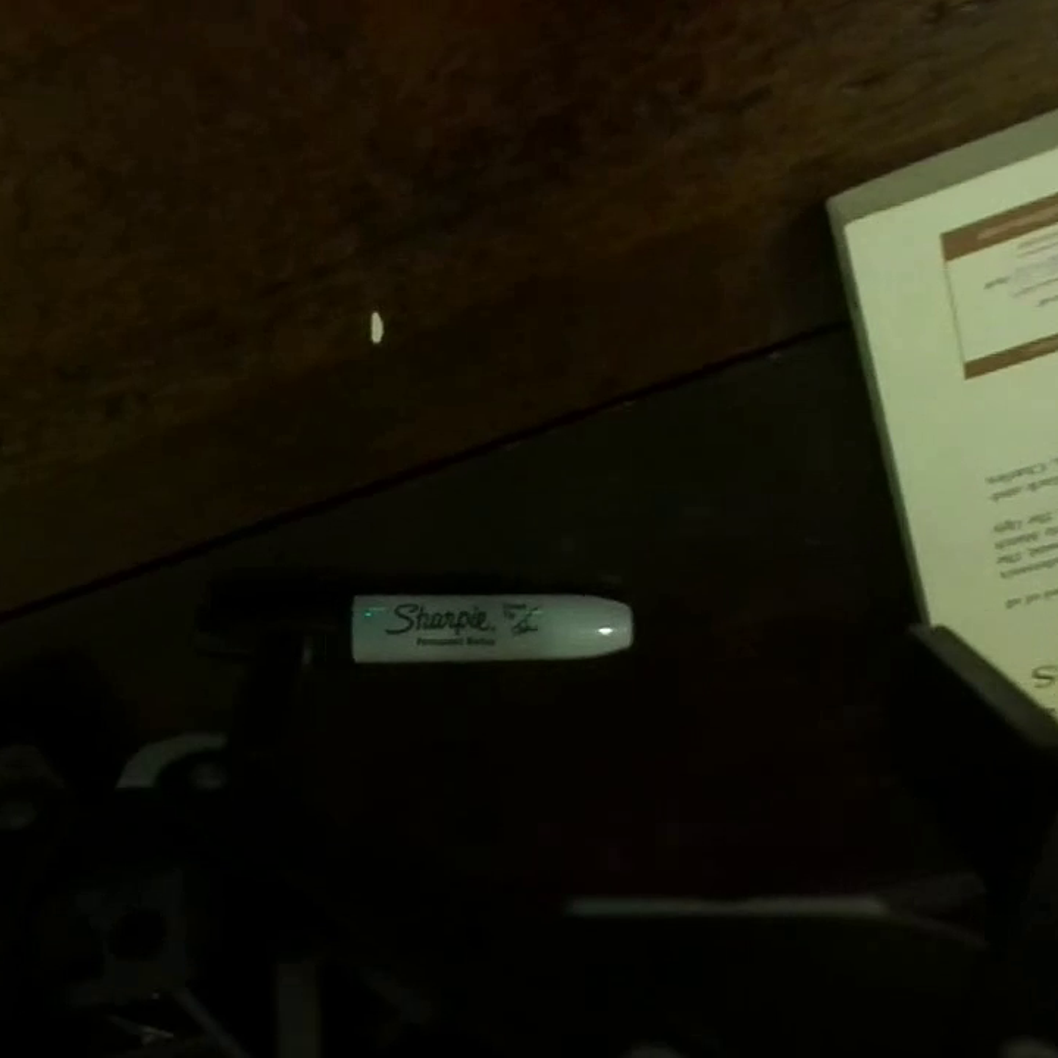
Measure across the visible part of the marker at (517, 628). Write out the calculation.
Real size ≈ 8.8 cm
Endpoints: (350, 628), (632, 628)
Apparent size = 632 - 350 = 282 px
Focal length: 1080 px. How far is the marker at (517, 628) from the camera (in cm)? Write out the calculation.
Depth = focal length · real size / apparent size = 1080 · 8.8 / 282 = 33.7 cm
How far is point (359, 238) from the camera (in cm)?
29.5
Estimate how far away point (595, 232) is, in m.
0.287
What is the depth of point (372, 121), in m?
0.280
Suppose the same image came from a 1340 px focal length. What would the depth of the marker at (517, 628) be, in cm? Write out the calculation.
Depth = focal length · real size / apparent size = 1340 · 8.8 / 282 = 41.8 cm
